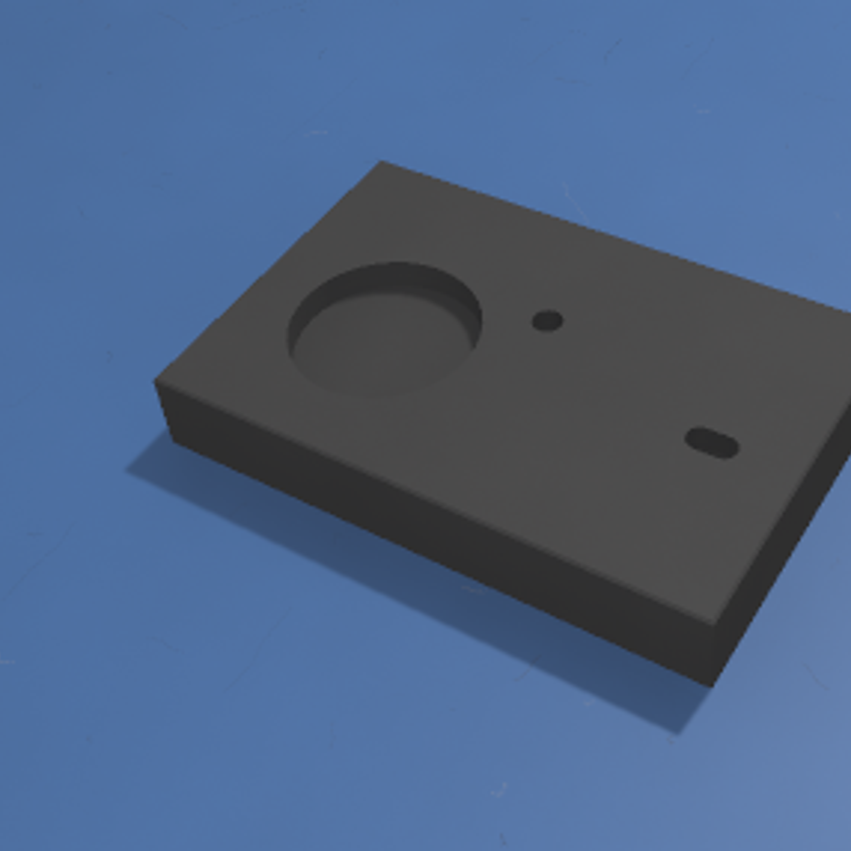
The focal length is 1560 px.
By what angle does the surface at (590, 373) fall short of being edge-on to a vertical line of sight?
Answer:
roughly 90 deg
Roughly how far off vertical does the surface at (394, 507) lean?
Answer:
roughly 0 deg
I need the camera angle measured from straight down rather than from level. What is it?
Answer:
roughly 44 deg
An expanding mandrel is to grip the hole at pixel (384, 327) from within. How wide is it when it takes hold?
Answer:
roughly 4 cm
